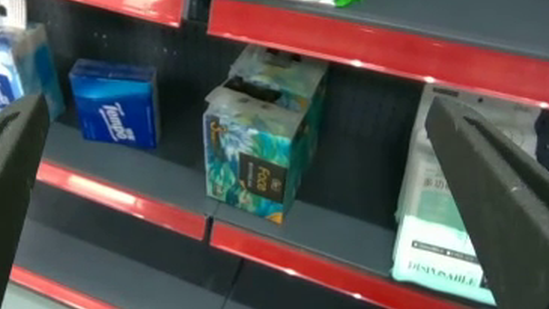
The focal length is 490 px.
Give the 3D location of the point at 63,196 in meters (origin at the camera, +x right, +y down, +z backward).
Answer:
(-0.525, 0.106, -1.190)

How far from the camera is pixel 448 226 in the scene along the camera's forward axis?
0.744m

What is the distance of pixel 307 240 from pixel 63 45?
661 millimetres

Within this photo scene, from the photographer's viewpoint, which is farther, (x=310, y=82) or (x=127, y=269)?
(x=127, y=269)

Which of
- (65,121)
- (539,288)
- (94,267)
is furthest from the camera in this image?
(94,267)

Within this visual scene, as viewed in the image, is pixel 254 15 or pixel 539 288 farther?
pixel 254 15

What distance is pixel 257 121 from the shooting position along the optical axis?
66.8cm

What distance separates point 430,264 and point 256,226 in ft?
0.817

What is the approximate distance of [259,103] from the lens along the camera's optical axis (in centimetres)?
68.2

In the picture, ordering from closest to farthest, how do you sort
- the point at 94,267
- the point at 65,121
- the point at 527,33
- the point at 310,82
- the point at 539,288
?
the point at 539,288
the point at 527,33
the point at 310,82
the point at 65,121
the point at 94,267

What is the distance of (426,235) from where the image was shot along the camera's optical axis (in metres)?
0.740

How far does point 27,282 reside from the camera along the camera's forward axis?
1.045 meters

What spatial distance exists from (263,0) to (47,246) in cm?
86.0

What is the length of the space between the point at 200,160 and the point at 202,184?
0.188ft

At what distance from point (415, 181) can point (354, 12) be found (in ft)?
1.151

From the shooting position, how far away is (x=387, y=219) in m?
0.823

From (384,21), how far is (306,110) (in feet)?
0.768

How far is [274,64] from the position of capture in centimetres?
76.2

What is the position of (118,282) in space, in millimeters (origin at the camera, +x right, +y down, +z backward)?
(-337, 276, -1050)

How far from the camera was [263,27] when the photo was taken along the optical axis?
0.506 meters

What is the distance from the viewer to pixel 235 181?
0.752 meters

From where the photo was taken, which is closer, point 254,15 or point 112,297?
point 254,15

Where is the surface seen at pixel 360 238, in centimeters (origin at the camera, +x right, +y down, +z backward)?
(12.7, 12.7, -78.9)
